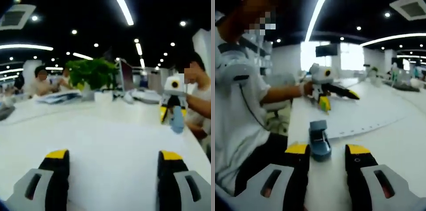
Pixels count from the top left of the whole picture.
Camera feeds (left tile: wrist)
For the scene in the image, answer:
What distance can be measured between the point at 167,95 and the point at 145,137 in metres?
0.206

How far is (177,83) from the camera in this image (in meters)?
0.233

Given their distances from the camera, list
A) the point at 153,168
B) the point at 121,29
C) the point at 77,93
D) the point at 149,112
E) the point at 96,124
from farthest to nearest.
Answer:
the point at 121,29 > the point at 77,93 > the point at 149,112 > the point at 96,124 > the point at 153,168

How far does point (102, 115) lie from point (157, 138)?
18.9cm

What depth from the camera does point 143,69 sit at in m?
5.181

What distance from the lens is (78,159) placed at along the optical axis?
119 millimetres

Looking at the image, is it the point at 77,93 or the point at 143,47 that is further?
the point at 143,47

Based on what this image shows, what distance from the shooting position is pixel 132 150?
5.37 inches

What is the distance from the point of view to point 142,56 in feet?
15.247

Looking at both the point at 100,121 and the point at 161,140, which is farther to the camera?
the point at 100,121

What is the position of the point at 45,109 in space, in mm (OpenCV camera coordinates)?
(-284, 17, 377)

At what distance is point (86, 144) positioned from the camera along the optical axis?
15.8 cm

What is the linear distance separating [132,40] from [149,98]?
4.006 metres

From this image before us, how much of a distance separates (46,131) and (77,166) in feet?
0.461

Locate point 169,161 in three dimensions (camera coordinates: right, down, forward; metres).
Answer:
(0.062, 0.056, 0.065)

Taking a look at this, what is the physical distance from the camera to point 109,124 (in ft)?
0.778

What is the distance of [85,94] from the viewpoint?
1.919ft
